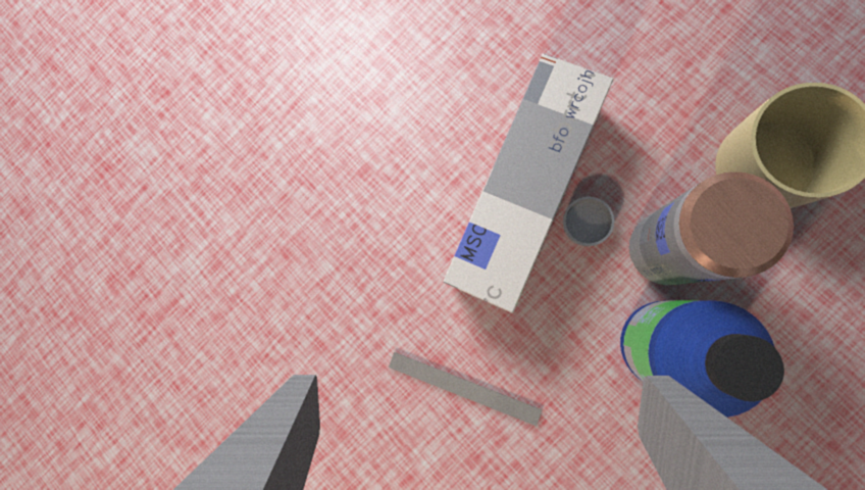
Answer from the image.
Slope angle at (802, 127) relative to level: 87°
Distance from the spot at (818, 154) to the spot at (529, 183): 20.9 cm
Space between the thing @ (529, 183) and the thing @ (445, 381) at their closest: 6.0 cm
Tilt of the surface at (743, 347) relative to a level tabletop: 0°
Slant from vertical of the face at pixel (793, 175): 90°
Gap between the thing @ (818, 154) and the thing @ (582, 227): 8.0 cm
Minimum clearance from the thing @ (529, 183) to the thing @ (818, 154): 8.8 cm
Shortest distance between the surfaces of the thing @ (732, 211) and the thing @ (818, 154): 3.0 cm
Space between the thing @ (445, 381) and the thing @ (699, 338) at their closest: 6.9 cm
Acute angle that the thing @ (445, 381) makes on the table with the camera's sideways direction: 20°
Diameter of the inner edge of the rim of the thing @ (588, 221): 3.2 cm
